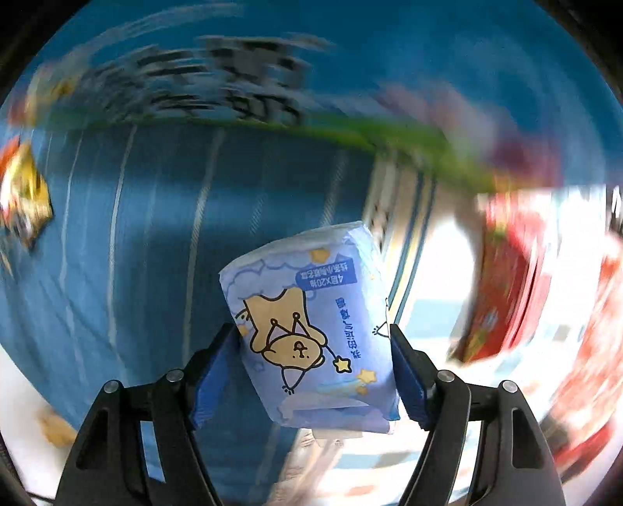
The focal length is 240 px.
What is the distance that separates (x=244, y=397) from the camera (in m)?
0.16

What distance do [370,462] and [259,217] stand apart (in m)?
0.25

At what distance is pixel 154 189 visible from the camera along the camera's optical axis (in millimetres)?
128

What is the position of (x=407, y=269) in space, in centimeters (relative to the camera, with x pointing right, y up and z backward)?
(6.0, -0.2, -14.1)

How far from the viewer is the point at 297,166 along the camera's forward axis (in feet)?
0.43

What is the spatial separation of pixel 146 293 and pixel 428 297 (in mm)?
190

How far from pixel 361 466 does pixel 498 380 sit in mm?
162

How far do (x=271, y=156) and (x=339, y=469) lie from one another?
279mm

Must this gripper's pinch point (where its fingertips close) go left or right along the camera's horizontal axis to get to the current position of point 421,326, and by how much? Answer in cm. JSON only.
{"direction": "right", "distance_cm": 7.4}

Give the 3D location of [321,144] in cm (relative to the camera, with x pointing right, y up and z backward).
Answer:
(0.7, 7.2, -12.9)

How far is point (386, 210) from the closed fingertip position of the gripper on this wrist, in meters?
0.08

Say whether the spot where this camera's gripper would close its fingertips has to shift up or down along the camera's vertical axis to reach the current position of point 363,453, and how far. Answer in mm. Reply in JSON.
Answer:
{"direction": "down", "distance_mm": 141}

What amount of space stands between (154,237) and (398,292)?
0.16 m

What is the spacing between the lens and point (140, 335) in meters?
0.14

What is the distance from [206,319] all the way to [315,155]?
12.2 centimetres

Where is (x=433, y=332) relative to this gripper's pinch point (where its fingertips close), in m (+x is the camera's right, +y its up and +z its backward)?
(0.086, -0.011, -0.018)

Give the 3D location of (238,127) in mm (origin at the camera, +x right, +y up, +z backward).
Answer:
(-44, 85, -125)

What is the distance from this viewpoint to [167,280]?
0.447 ft

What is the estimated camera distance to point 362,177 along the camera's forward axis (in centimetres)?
13.3

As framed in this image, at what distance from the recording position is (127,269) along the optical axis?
0.13 metres

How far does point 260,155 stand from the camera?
5.06 inches

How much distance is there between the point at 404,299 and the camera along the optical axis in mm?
143
